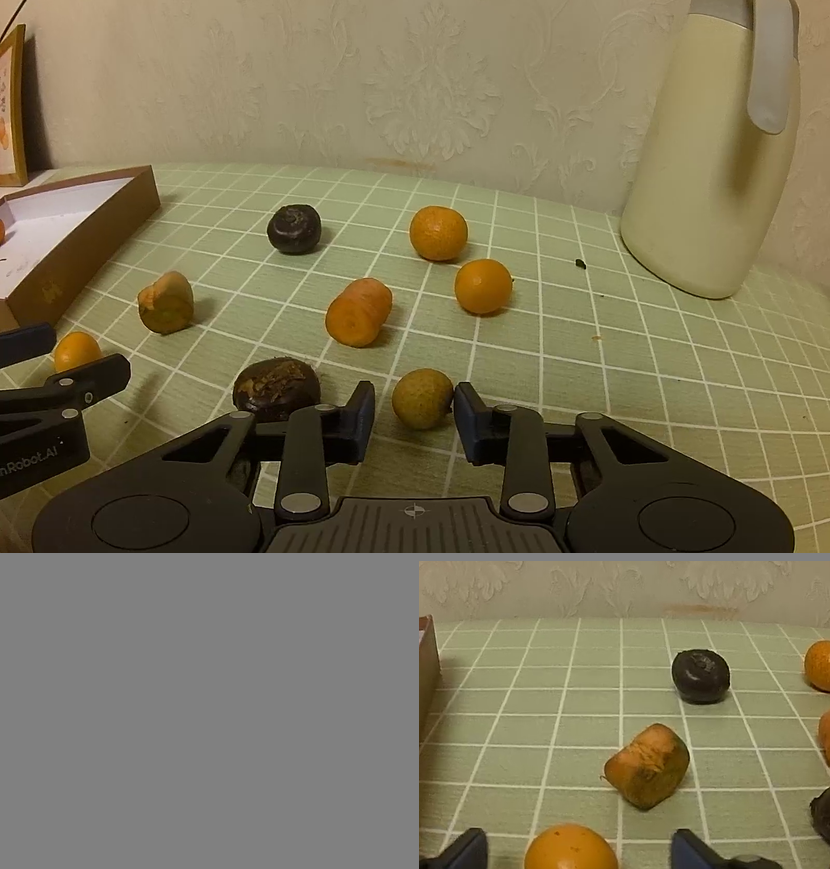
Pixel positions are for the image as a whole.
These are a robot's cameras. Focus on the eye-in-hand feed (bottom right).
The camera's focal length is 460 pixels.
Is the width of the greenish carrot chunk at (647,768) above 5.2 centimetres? nope
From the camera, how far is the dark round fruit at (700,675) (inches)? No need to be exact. Relative to the camera, the dark round fruit at (700,675) sits at a depth of 11 inches.
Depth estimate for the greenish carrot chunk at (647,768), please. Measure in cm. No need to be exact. From where the picture was taken, the greenish carrot chunk at (647,768) is about 19 centimetres away.
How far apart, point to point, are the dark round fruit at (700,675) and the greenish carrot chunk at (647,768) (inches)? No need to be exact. Between the dark round fruit at (700,675) and the greenish carrot chunk at (647,768), the distance is 4 inches.
